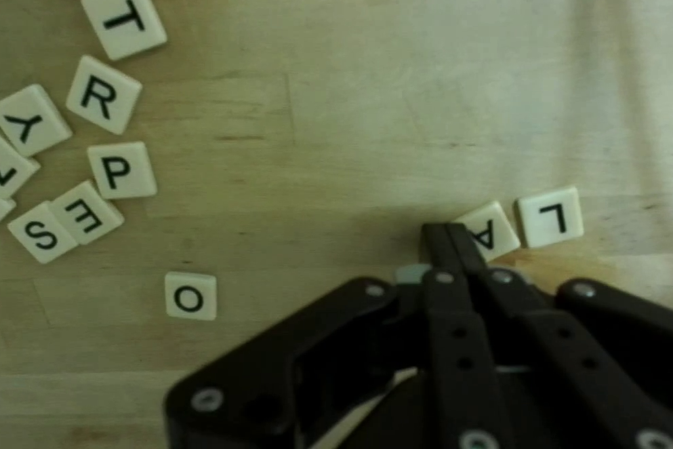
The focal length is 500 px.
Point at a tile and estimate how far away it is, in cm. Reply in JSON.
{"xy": [120, 9], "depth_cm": 14.4}
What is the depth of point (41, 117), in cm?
15.9
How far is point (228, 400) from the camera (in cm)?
8.5
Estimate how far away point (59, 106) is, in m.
0.16
